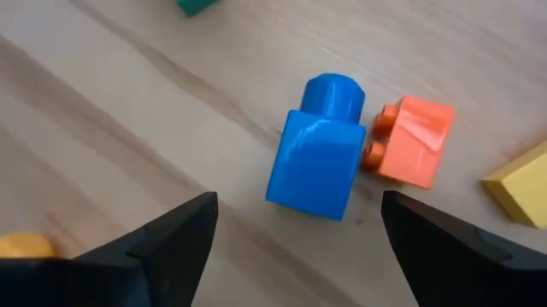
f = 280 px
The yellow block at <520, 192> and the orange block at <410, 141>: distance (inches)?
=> ~2.1 inches
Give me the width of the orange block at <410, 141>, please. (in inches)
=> ~1.3 inches
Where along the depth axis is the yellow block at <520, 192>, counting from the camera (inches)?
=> ~4.4 inches
